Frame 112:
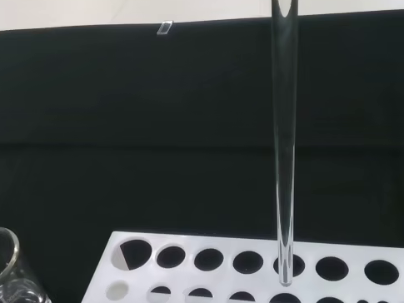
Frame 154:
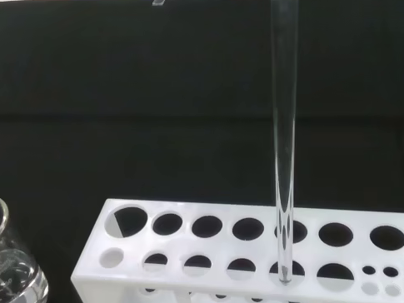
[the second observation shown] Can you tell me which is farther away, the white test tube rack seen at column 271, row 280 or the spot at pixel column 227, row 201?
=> The spot at pixel column 227, row 201
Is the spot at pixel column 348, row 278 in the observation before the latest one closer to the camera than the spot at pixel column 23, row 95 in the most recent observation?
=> Yes
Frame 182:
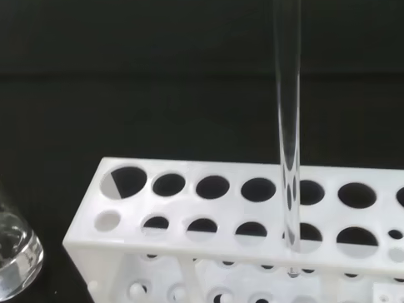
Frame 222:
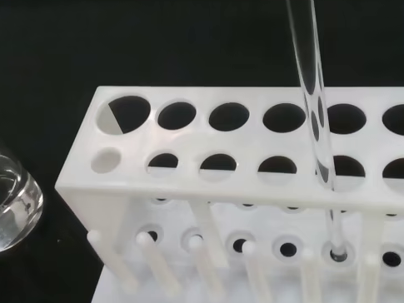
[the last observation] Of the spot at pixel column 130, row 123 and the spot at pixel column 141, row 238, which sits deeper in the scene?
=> The spot at pixel column 130, row 123
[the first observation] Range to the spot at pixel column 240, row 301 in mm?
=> 331 millimetres
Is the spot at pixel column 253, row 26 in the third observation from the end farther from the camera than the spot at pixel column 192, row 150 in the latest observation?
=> Yes
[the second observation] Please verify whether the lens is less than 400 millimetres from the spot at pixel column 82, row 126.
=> No
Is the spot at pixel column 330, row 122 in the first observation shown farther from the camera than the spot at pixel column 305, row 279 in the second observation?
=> Yes
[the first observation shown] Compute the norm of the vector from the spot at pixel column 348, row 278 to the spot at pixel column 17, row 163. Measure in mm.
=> 447 millimetres
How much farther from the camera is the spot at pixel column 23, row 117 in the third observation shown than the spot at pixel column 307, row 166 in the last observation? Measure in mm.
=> 310 millimetres
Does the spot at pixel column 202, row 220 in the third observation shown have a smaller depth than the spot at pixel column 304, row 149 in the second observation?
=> Yes
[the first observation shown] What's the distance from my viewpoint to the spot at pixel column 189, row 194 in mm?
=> 545 millimetres
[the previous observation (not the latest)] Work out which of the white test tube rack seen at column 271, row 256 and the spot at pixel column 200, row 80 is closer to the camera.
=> The white test tube rack seen at column 271, row 256
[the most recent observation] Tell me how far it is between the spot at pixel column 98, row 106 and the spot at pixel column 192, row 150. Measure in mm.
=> 70 millimetres
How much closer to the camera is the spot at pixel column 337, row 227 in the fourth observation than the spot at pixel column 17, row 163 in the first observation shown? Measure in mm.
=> 352 millimetres
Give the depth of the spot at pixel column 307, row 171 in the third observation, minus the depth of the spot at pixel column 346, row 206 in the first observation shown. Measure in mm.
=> -194 millimetres
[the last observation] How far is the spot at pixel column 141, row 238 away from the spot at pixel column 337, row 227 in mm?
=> 109 millimetres
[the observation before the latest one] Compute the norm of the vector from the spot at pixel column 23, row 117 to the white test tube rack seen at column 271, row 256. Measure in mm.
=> 365 millimetres
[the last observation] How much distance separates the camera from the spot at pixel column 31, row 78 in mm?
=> 455 millimetres
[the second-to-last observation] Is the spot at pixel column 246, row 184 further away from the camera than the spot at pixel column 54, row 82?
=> No
